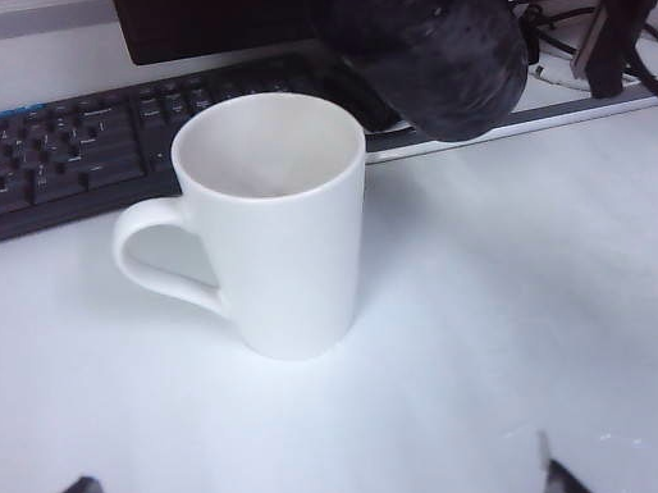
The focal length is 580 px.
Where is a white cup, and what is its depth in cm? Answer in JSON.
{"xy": [275, 222], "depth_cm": 24.2}
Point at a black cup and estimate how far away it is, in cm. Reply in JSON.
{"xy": [423, 23], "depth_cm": 22.9}
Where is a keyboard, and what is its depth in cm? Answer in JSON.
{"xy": [58, 164], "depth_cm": 40.8}
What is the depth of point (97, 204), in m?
0.40
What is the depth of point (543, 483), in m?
0.28
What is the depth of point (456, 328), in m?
0.34
